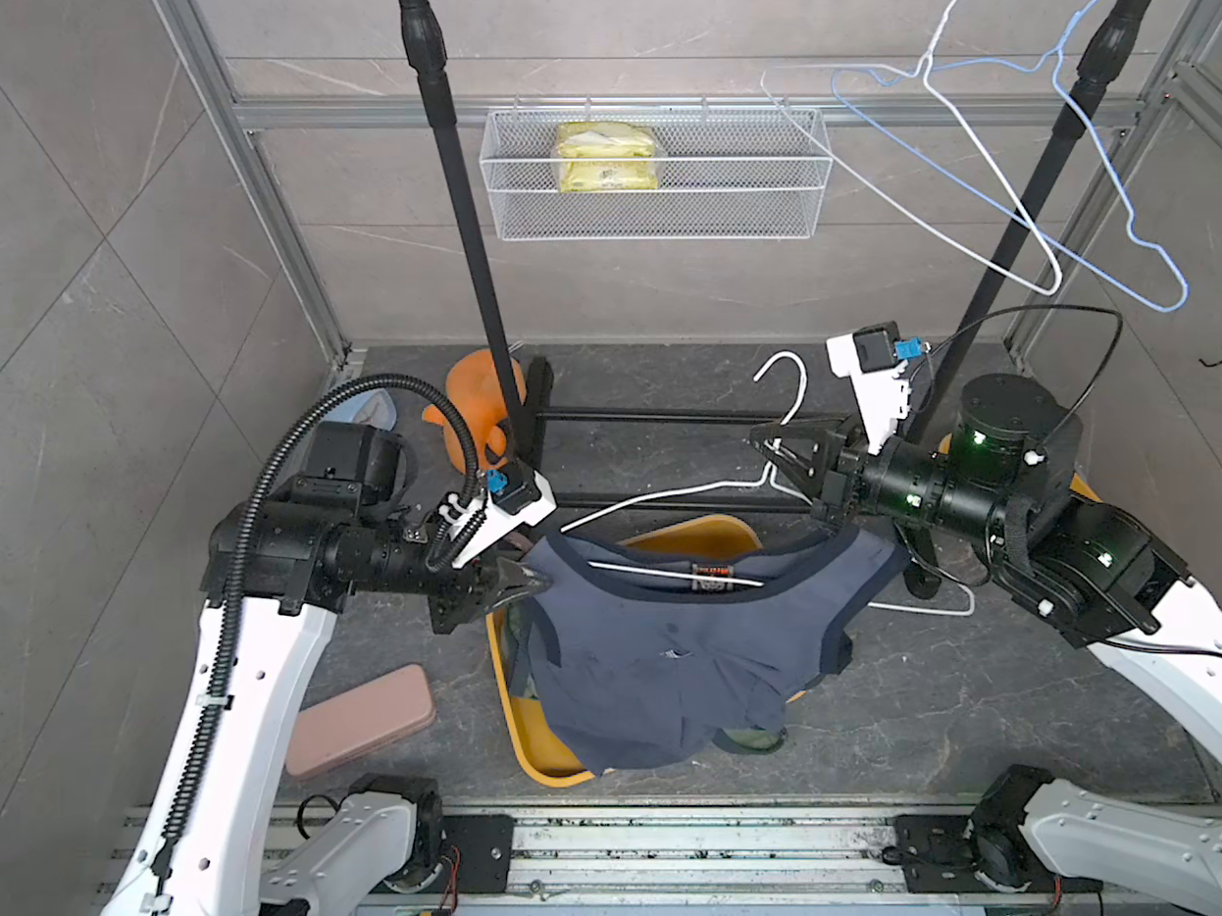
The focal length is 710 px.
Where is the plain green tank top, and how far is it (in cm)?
(754, 737), 76.5 cm
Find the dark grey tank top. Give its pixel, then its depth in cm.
(629, 657), 75.0 cm
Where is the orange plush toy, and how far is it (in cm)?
(473, 378), 107.4 cm
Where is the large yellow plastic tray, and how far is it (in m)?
(545, 754), 0.815 m
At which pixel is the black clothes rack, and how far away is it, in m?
(1106, 51), 0.577 m
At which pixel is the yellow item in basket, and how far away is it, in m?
(594, 157), 0.887 m
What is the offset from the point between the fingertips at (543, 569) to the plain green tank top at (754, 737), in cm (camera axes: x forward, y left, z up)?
11.6, -21.0, -20.7
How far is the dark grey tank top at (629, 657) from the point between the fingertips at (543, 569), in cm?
17.1
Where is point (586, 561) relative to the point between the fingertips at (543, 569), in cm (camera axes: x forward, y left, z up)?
1.2, -3.8, 0.5
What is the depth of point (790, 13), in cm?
85.2
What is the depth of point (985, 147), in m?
0.597
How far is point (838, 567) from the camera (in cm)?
63.0
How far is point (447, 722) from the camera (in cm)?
84.2
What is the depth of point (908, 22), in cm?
86.6
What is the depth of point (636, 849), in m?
0.766
